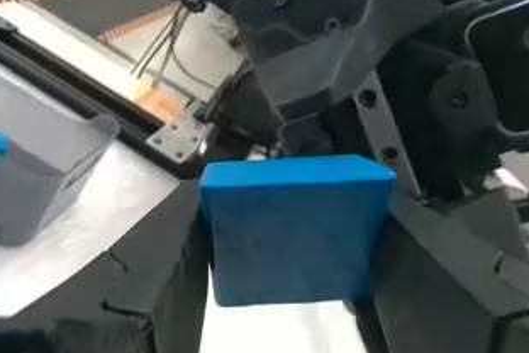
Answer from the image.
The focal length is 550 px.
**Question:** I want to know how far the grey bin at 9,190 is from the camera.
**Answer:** 41.4 centimetres

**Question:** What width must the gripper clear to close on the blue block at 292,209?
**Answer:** 2.9 centimetres

